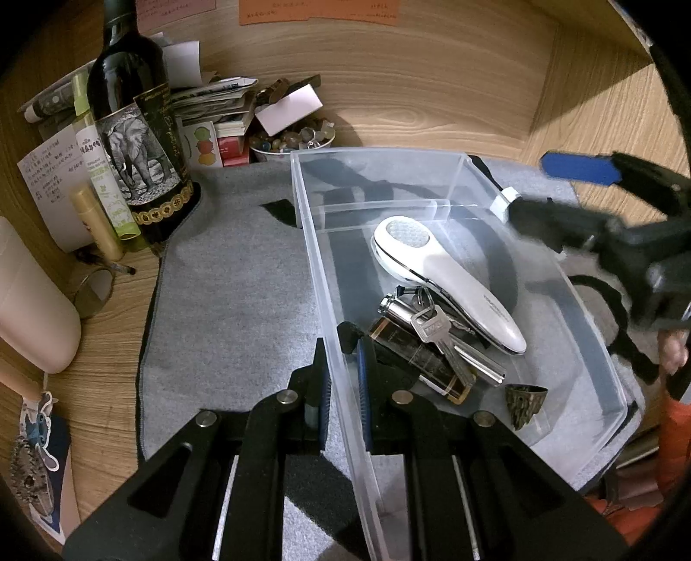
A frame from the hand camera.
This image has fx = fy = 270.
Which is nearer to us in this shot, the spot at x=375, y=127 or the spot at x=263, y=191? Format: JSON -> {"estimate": "spot at x=263, y=191"}
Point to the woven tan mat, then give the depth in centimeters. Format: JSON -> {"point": null, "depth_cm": null}
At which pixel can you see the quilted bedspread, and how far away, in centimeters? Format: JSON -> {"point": null, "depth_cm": null}
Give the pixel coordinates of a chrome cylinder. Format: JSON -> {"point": [483, 367]}
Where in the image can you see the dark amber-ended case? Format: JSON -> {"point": [414, 354]}
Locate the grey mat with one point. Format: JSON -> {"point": [238, 302]}
